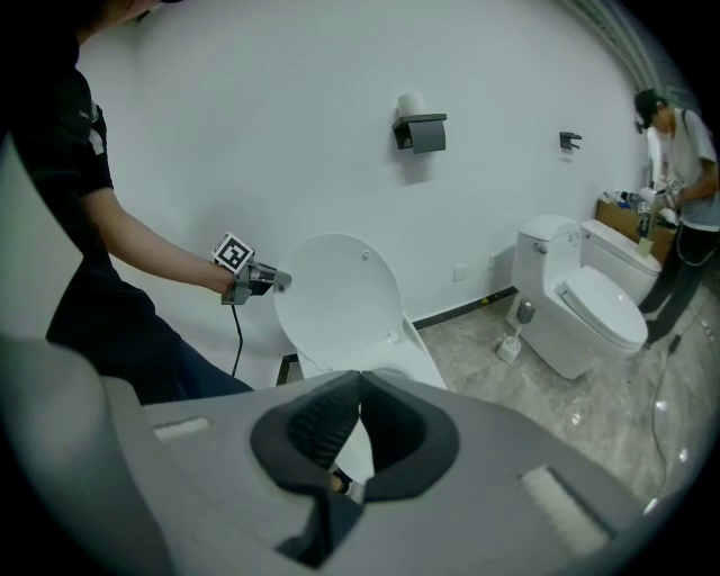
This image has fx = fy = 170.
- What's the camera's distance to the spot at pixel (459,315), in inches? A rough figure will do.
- 42 inches
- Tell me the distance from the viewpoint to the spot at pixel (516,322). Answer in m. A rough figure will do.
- 0.82 metres
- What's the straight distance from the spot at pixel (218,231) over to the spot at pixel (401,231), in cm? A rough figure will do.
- 85 centimetres
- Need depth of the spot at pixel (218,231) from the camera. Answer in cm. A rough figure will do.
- 63 centimetres
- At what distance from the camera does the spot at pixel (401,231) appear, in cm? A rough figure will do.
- 74 centimetres
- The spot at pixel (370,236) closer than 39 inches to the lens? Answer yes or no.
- yes
